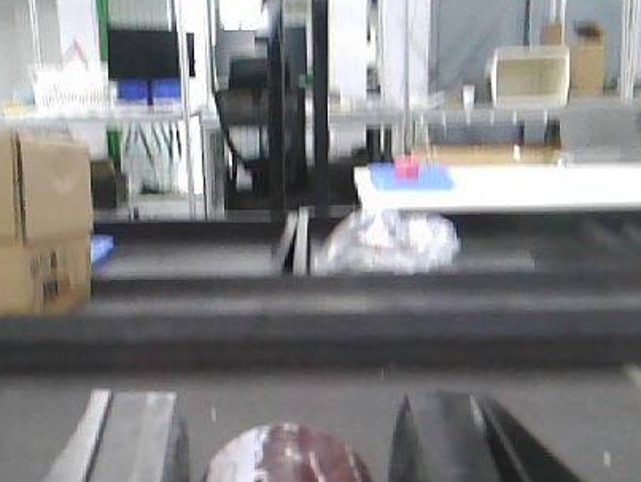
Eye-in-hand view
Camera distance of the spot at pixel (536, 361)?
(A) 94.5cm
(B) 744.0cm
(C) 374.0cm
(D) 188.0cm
(A)

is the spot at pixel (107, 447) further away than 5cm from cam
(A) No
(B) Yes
(B)

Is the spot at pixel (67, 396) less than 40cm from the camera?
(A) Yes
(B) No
(B)

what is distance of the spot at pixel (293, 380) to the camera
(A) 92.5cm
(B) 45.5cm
(A)

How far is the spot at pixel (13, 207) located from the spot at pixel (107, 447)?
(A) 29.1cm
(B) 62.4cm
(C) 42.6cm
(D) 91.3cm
(D)

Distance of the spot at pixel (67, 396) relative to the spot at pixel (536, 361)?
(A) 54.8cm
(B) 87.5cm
(A)

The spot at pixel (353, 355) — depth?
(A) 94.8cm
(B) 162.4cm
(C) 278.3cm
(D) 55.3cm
(A)

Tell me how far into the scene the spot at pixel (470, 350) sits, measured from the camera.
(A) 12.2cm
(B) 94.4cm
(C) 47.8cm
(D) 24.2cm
(B)

